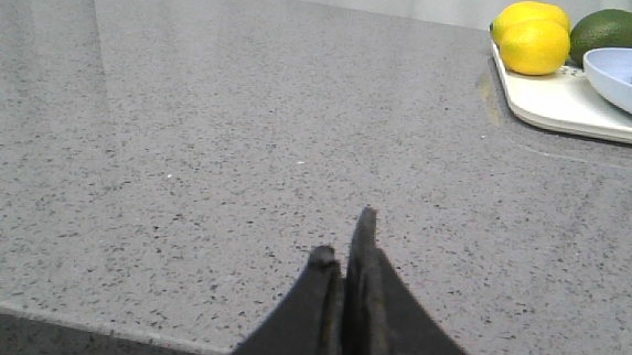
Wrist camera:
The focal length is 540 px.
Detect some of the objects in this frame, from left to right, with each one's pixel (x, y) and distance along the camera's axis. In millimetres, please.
yellow lemon: [517, 12], 583 mm
yellow lemon: [539, 46], 524 mm

